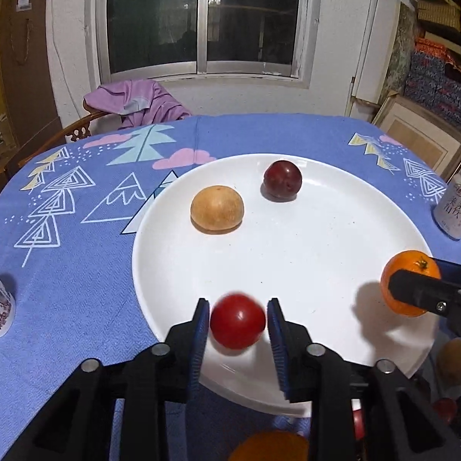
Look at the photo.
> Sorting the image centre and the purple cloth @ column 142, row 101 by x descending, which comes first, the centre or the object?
the centre
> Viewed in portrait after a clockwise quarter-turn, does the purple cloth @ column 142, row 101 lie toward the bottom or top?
top
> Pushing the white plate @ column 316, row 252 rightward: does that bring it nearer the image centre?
no
